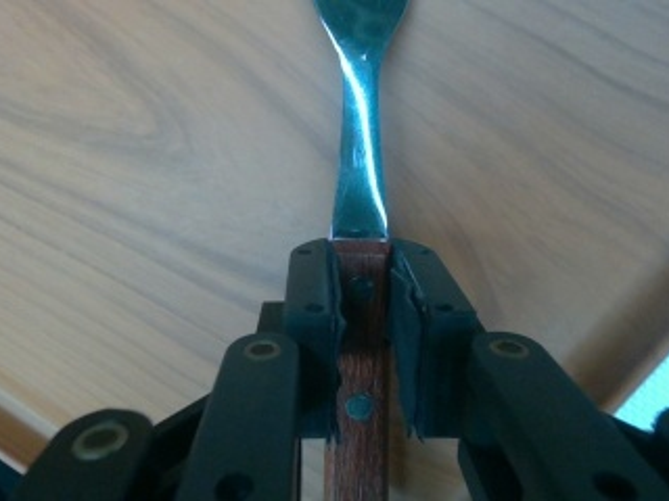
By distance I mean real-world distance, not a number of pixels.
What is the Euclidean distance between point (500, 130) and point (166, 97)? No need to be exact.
86mm
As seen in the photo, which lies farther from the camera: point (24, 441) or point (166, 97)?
point (24, 441)
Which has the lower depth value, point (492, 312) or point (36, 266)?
point (492, 312)
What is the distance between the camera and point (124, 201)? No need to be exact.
129mm
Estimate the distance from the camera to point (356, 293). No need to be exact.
94mm
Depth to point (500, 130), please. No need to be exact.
106mm
